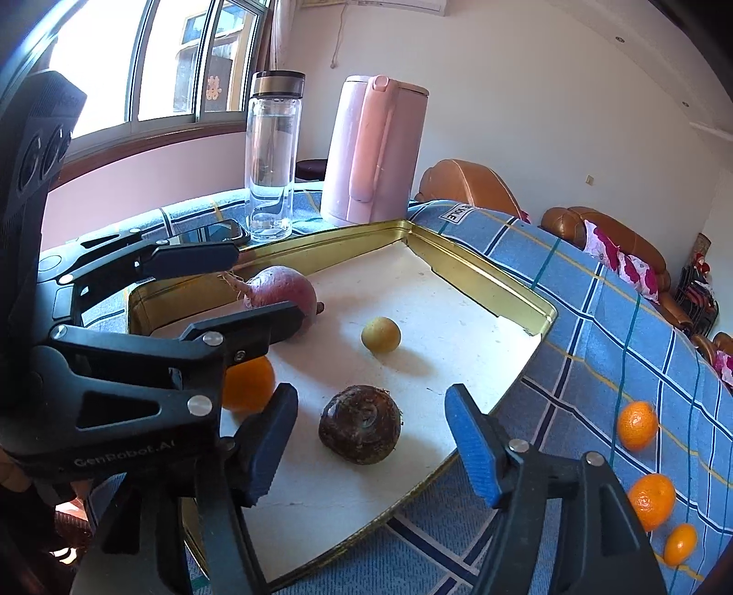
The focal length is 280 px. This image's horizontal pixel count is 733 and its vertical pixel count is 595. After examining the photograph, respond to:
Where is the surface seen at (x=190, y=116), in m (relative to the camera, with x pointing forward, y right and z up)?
(1.031, -1.002, 1.114)

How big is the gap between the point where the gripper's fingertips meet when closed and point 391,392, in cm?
4.8

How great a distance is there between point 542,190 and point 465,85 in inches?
45.96

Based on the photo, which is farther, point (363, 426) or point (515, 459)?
point (363, 426)

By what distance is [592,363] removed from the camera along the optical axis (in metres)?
0.228

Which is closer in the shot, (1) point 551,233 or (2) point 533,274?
(2) point 533,274

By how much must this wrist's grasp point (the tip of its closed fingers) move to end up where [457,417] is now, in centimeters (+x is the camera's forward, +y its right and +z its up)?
(-2.9, 3.3, -0.3)

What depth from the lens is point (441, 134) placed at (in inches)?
76.10

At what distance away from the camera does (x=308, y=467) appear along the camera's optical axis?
125 millimetres

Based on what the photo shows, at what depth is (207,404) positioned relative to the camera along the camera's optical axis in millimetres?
63

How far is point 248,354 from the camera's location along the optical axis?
97mm

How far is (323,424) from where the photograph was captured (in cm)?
13.2

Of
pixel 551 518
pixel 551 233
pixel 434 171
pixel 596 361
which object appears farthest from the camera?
pixel 551 233

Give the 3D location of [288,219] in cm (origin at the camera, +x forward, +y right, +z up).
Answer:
(33.9, -10.5, 12.4)

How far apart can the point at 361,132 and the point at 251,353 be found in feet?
0.894

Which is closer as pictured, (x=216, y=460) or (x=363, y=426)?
(x=216, y=460)

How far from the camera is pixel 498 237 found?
359 millimetres

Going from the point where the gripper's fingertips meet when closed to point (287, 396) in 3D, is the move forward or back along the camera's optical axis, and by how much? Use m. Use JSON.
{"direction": "back", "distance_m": 0.029}

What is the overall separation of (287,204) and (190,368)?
0.296m

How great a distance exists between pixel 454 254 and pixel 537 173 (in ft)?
8.257

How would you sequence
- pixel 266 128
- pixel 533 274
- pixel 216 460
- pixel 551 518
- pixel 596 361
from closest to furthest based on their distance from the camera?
1. pixel 216 460
2. pixel 551 518
3. pixel 596 361
4. pixel 266 128
5. pixel 533 274

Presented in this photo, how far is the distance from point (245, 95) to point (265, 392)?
7.333ft

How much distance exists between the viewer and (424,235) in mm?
295

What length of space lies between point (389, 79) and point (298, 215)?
0.795ft

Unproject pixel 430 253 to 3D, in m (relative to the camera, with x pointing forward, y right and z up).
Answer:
(0.297, 0.066, 0.067)

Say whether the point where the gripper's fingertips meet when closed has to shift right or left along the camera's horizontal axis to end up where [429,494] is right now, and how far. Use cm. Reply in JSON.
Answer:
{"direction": "right", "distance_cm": 3.1}

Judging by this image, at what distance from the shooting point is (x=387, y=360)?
0.643ft
